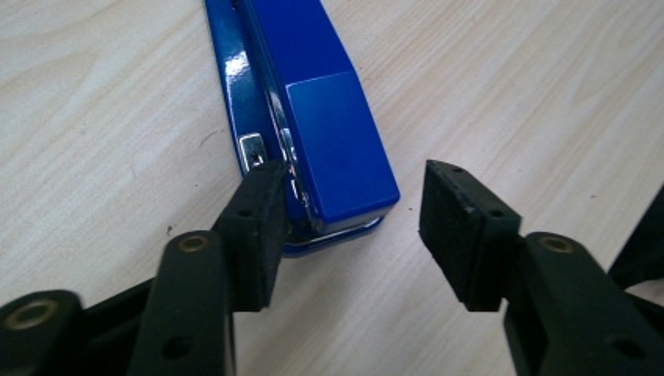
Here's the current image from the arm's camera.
<question>is the camera less than 9.2cm away from pixel 586,224
Return a boolean.</question>
<answer>False</answer>
<question>Who's farther from the camera here, pixel 451,49 or pixel 24,93?</question>
<answer>Checking pixel 451,49 against pixel 24,93, the farther from the camera turns out to be pixel 451,49.</answer>
<question>What's the z-distance of pixel 38,289 from the camera?</question>
<answer>The z-distance from the camera to pixel 38,289 is 12.5cm.</answer>
<question>quick check: pixel 608,193 or pixel 263,195 closer to cam?</question>
<answer>Comparing pixel 608,193 and pixel 263,195, the smaller distance from the camera belongs to pixel 263,195.</answer>
